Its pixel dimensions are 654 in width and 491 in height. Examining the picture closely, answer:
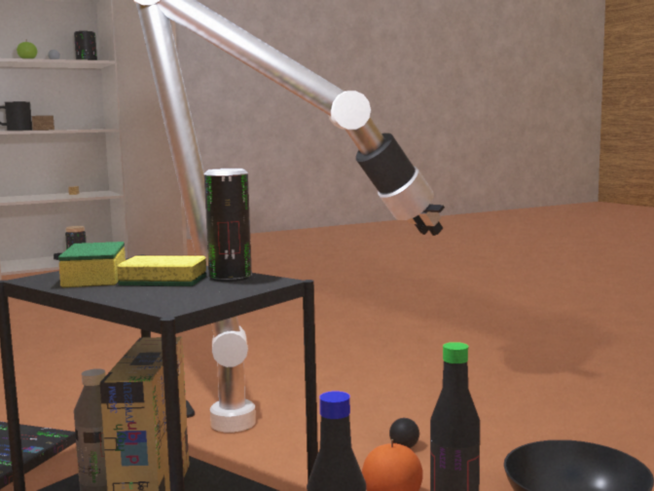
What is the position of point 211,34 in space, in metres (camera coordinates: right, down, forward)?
(-0.172, -0.314, 1.121)

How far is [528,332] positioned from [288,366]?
0.593m

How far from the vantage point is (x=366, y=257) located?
9.125 ft

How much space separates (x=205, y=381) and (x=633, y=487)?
82.4 cm

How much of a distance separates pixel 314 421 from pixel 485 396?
524 millimetres

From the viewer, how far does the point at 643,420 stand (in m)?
1.235

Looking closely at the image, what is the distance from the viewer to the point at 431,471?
35.95 inches

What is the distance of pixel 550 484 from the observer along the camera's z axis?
1.000 meters

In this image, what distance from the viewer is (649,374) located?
145.3 centimetres

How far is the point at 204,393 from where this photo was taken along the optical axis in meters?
1.415

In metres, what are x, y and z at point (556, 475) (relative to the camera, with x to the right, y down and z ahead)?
(0.310, 0.311, 1.009)

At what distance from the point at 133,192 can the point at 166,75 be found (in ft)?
5.351

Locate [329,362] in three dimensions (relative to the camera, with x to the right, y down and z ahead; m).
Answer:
(0.005, 0.246, 1.574)

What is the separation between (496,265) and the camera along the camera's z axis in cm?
257.8

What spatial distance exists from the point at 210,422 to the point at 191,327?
0.522 metres

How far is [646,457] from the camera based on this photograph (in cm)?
110.0

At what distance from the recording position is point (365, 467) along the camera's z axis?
98.0 centimetres
